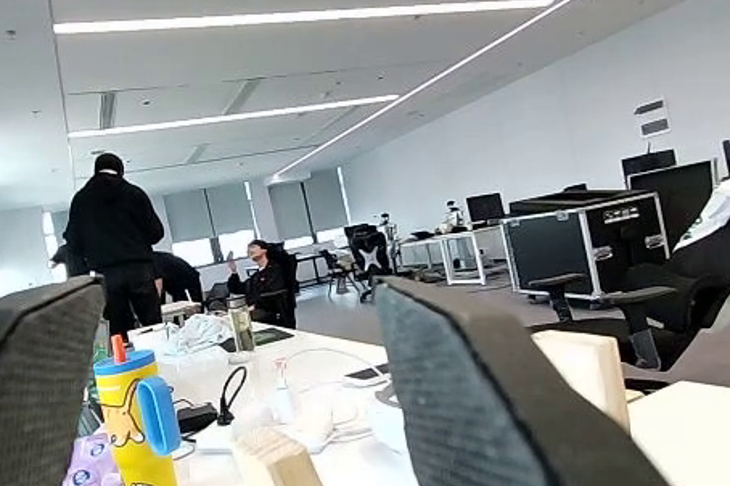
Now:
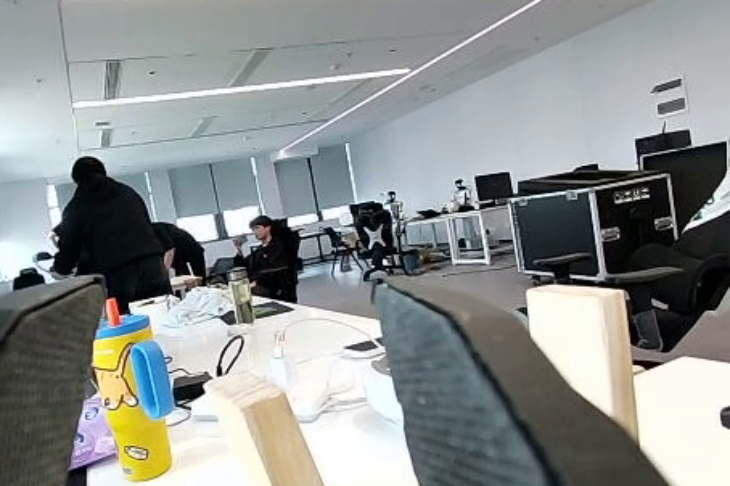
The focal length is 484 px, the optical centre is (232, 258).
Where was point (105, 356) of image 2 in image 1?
[111, 392]
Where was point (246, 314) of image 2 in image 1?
[247, 341]
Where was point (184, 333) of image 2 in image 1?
[184, 362]
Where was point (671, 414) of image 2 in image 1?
[668, 439]
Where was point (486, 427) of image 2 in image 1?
on the gripper
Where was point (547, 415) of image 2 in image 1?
on the gripper
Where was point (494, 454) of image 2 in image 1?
on the gripper
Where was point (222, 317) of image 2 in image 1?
[222, 345]
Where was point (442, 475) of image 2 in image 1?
on the gripper
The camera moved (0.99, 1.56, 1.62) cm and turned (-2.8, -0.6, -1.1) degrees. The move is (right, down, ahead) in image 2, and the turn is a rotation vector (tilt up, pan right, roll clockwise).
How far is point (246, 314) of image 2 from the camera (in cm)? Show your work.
Same point in image 1: (247, 341)
Lens distortion: small
With the camera's turn undone = (247, 341) rotated by (2.8, 0.6, 1.1) degrees = (251, 317)
Shift in x = 251 - 246 = 5 px, too small to triangulate
Depth by eye ~ 152.3 cm
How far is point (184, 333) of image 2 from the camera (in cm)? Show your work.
Same point in image 1: (184, 362)
Lens distortion: small
With the camera's turn undone = (184, 362) rotated by (2.8, 0.6, 1.1) degrees = (188, 337)
Shift in x = 188 - 184 = 4 px, too small to triangulate
Depth by eye ~ 160.5 cm
